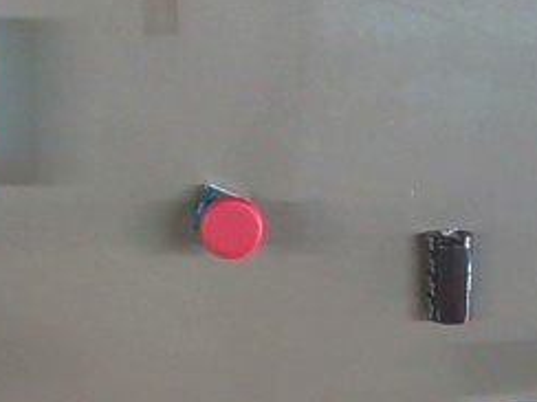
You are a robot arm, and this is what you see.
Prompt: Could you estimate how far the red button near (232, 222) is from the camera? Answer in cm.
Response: 51.3 centimeters.

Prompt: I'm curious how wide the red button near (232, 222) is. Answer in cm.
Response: 3.8 centimeters.

